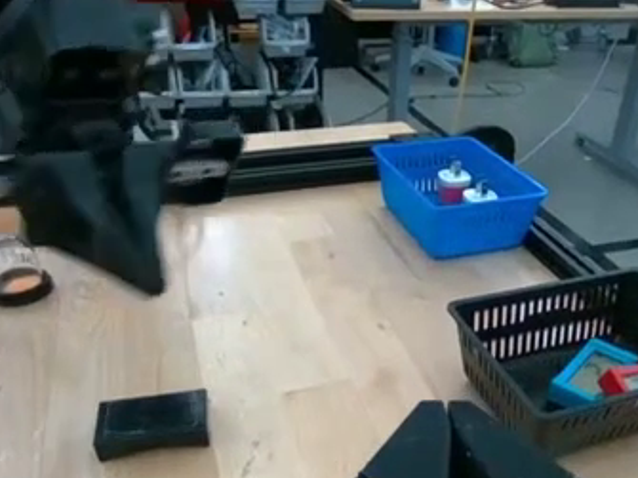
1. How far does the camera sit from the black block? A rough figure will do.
35 cm
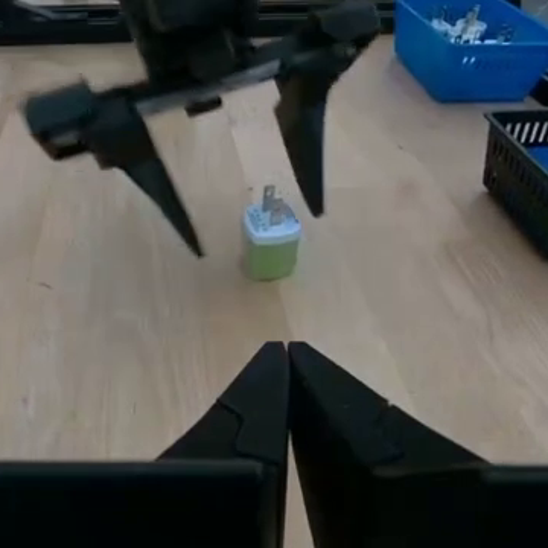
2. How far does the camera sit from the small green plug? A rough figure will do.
27 cm
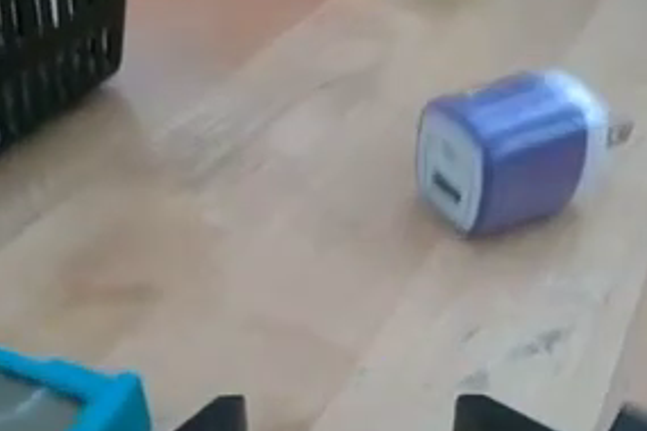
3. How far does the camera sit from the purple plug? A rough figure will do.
16 cm
